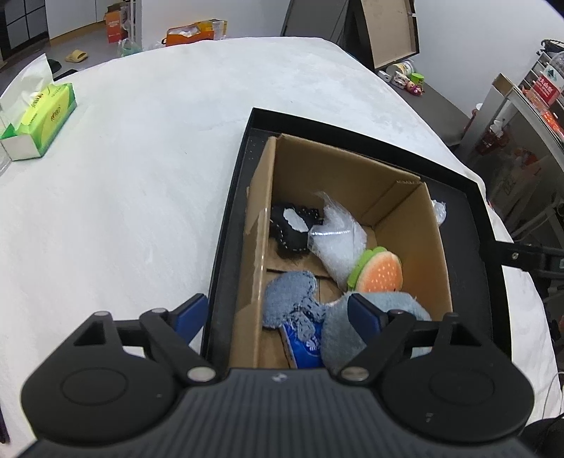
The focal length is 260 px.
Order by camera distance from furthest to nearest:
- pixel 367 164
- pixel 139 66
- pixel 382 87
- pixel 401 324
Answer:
pixel 382 87
pixel 139 66
pixel 367 164
pixel 401 324

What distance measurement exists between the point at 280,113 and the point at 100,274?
11.49 inches

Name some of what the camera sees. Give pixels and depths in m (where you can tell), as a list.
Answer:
- cardboard box (353,183): 0.239 m
- burger plush (382,269): 0.222 m
- denim scrap (290,295): 0.207 m
- black tray (228,226)
- white cloth-covered table (141,176): 0.281 m
- fluffy blue cloth (338,338): 0.168 m

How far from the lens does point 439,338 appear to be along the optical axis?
71 mm

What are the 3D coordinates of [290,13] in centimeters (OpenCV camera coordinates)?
(7.8, -145.8, 127.0)

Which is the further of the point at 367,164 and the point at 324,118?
the point at 324,118

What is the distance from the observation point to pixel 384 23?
0.59 meters

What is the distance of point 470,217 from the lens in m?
0.38

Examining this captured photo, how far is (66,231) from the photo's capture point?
0.23m

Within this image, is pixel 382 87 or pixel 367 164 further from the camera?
pixel 382 87

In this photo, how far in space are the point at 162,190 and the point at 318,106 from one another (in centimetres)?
31.2

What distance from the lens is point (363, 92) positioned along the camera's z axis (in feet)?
1.65

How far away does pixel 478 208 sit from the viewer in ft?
1.22

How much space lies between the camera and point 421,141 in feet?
1.50

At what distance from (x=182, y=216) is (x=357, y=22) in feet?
2.38

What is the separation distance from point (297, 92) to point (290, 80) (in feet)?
0.15

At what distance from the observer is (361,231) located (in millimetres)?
254

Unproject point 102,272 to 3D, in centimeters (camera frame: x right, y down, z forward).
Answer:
(-17.6, 3.8, 21.7)
